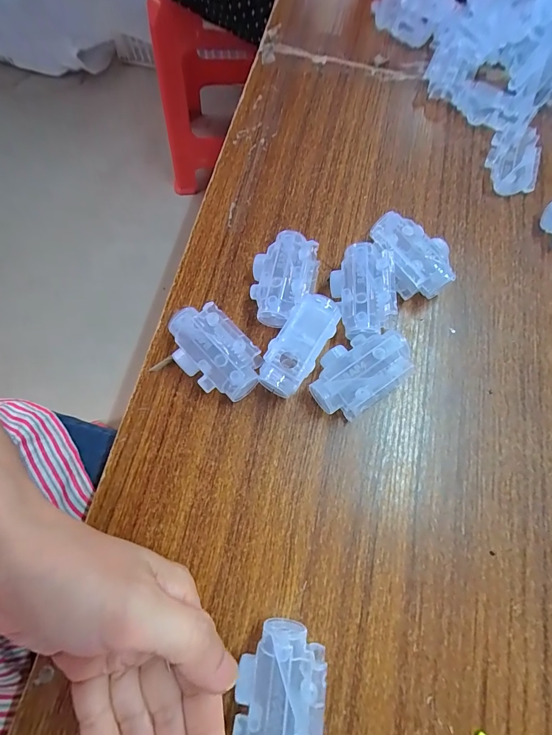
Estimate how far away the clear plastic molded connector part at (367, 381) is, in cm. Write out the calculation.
Endpoints: (317, 404), (404, 338)
True span ≈ 7.4 cm
Span in the image = √((404 - 317)² + (404 - 338)²) = 109 px
Focal length ≈ 350 px
Distance from the camera = focal length × true span / span in the image = 350 × 7.4 / 109 = 23.8 cm
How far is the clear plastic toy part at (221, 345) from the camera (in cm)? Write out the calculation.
Endpoints: (174, 314), (251, 390)
True span ≈ 7.4 cm
Span in the image = √((251 - 174)² + (390 - 314)²) = 108 px
Distance from the camera = focal length × true span / span in the image = 350 × 7.4 / 108 = 24.0 cm
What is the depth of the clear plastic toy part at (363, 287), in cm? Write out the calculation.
Endpoints: (362, 241), (362, 341)
True span ≈ 7.2 cm
Span in the image = 341 - 241 = 100 px
Distance from the camera = focal length × true span / span in the image = 350 × 7.2 / 100 = 25.2 cm
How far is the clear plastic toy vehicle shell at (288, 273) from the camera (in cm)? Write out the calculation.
Endpoints: (289, 230), (279, 328)
True span ≈ 7.2 cm
Span in the image = √((289 - 279)² + (328 - 230)²) = 99 px
Distance from the camera = focal length × true span / span in the image = 350 × 7.2 / 99 = 25.5 cm
